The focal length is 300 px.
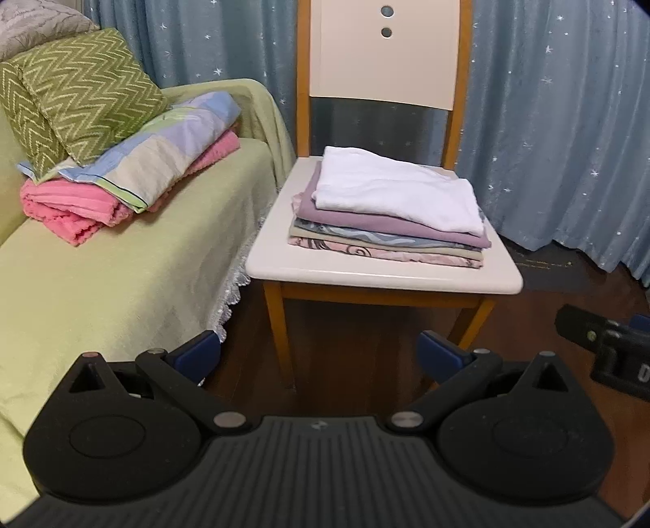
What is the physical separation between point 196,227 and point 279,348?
27.5 centimetres

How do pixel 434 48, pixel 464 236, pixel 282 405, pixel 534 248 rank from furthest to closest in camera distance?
pixel 534 248
pixel 282 405
pixel 434 48
pixel 464 236

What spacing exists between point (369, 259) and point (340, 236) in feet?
0.16

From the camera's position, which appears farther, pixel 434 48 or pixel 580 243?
pixel 580 243

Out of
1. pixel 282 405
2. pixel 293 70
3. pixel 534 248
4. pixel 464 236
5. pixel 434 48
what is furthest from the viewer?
pixel 534 248

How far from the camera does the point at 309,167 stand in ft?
2.06

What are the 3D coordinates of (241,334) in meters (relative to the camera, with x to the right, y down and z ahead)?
(-0.216, 0.194, 0.791)

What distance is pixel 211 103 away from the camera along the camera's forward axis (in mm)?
664

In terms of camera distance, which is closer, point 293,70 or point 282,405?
point 282,405

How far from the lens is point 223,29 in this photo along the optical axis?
28.50 inches

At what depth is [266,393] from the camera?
67.2 centimetres

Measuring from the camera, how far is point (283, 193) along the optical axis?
0.53 meters

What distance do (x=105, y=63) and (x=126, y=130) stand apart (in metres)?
0.20

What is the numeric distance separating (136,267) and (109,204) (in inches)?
4.79

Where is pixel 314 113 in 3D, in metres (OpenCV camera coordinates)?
(-0.020, -0.475, 0.886)

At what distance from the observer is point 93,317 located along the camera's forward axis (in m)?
0.33

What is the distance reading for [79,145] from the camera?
1.475 feet

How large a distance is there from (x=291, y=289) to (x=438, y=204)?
239mm

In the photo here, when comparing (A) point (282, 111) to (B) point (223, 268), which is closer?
(B) point (223, 268)

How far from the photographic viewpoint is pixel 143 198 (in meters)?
0.43

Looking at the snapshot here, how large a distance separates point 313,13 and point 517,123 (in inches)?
28.04

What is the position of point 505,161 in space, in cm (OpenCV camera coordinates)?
(62.5, -34.1, 85.2)

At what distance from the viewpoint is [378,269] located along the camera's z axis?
38.5 centimetres
